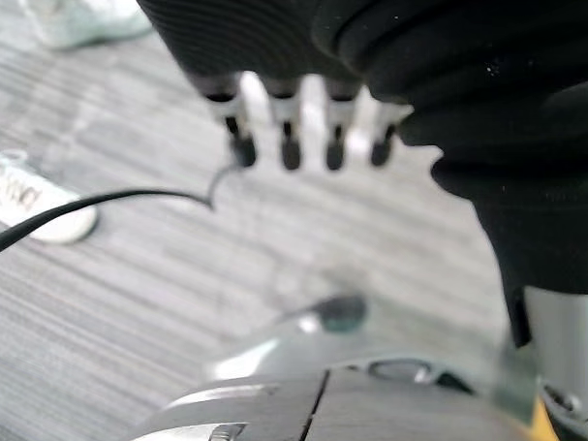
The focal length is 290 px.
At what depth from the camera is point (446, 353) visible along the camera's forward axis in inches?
19.76

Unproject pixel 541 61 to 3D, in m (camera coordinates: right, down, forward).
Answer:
(0.052, -0.033, 0.060)

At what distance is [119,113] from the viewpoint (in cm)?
61.1

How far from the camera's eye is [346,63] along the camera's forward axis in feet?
0.30

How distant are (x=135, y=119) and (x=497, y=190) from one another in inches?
27.10

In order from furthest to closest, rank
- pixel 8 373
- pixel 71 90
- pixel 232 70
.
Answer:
pixel 71 90 > pixel 8 373 > pixel 232 70

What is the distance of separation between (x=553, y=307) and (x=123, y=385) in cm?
56.0

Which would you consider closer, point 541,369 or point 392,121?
point 541,369

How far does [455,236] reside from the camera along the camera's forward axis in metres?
0.57

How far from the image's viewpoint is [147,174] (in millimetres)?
576

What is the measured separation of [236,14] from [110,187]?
0.58 metres

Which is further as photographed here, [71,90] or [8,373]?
[71,90]

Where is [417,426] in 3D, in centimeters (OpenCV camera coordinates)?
(5.8, 9.8, 13.5)

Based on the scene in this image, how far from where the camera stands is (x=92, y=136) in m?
0.59

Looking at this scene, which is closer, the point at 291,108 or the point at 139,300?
the point at 291,108

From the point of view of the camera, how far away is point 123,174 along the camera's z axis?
571 millimetres

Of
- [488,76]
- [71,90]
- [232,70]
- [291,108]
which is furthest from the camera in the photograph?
[71,90]

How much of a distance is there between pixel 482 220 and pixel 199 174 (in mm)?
568

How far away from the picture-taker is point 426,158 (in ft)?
2.03

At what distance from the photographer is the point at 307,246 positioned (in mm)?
556

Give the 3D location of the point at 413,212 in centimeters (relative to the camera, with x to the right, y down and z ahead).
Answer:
(24.0, -1.6, 58.1)

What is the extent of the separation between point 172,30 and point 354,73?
0.06 metres

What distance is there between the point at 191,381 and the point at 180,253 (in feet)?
0.70
